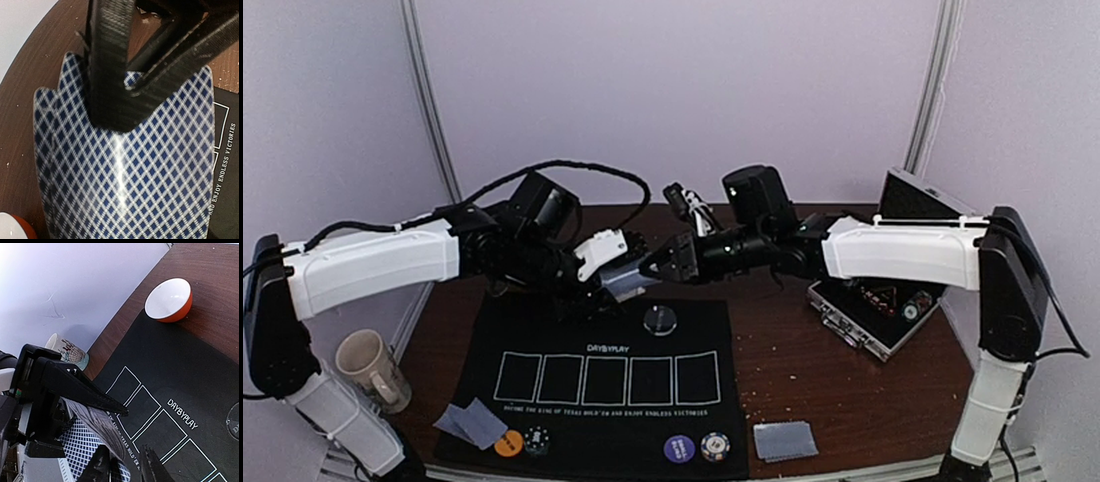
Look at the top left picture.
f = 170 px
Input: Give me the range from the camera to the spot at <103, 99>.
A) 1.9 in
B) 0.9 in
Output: A
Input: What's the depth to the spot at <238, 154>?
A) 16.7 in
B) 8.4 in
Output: B
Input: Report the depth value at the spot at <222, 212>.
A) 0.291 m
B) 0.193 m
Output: B
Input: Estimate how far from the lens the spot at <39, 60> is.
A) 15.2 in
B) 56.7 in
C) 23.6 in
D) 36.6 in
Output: A
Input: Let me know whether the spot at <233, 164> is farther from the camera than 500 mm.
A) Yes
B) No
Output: B
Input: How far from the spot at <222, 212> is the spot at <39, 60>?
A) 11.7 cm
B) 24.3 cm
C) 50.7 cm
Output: C
